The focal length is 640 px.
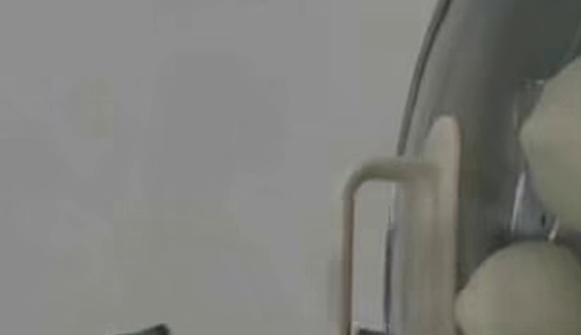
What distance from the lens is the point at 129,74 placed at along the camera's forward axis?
0.557 meters

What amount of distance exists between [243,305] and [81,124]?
0.214 m

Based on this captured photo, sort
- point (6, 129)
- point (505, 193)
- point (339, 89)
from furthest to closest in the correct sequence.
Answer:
point (339, 89) > point (6, 129) > point (505, 193)

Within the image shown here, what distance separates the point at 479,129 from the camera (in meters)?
0.362

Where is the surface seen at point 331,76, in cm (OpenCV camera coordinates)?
(3.6, -8.2, 57.9)

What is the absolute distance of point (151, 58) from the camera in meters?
0.561

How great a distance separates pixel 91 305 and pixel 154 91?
0.198 meters

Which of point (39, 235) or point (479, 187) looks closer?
point (479, 187)

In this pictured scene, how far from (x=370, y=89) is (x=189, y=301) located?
249mm

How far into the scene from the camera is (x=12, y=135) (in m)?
0.530

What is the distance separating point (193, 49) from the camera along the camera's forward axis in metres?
0.569

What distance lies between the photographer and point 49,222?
0.536 meters

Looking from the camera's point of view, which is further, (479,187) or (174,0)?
(174,0)

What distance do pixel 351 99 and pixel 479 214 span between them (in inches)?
9.15

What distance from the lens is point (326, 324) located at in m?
0.565

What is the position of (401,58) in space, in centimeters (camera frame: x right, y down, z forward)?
(9.8, -9.7, 58.1)

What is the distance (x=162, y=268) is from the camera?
1.825 ft
